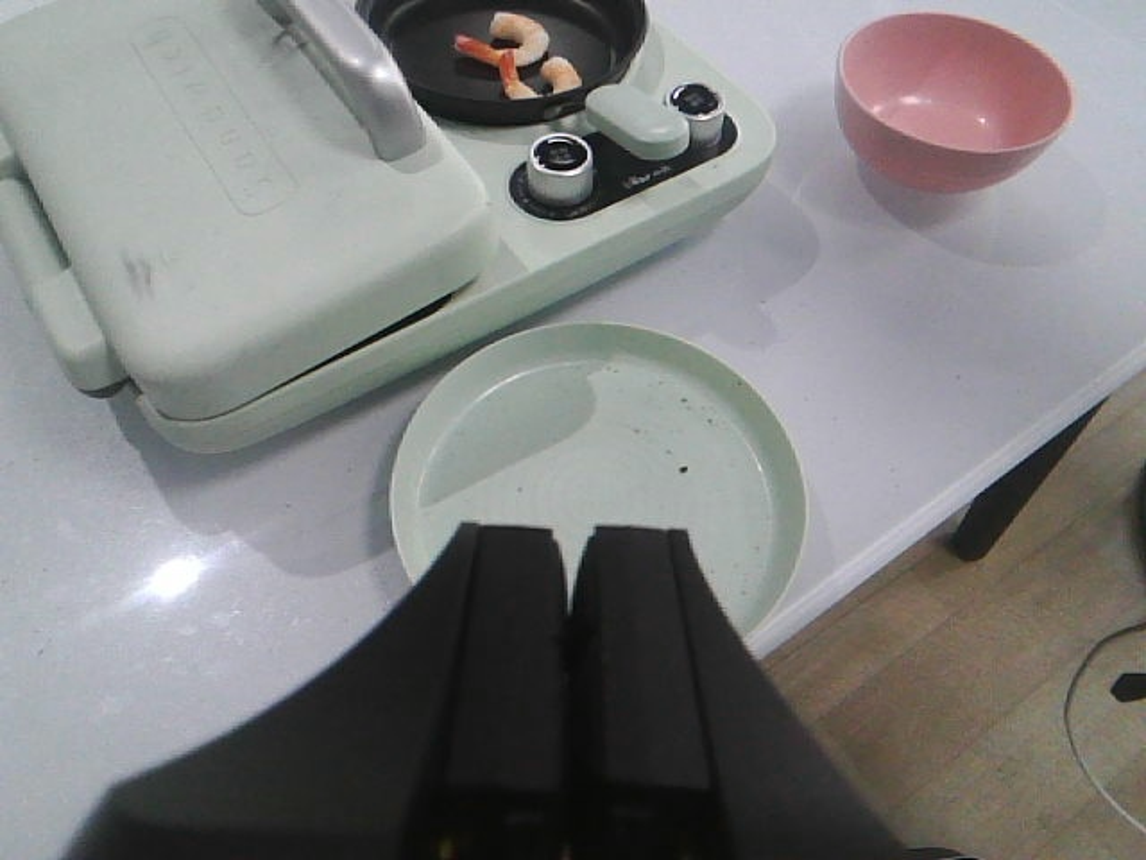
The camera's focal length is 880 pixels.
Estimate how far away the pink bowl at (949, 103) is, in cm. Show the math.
True span ~ 13.7 cm
Edges: (837, 102), (1071, 102)
Apparent span = 1071 - 837 = 234 px
Depth = focal length * true span / apparent span = 880 * 13.7 / 234 = 51.5 cm
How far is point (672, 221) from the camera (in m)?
0.451
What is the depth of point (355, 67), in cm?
36.0
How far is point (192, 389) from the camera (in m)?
0.343
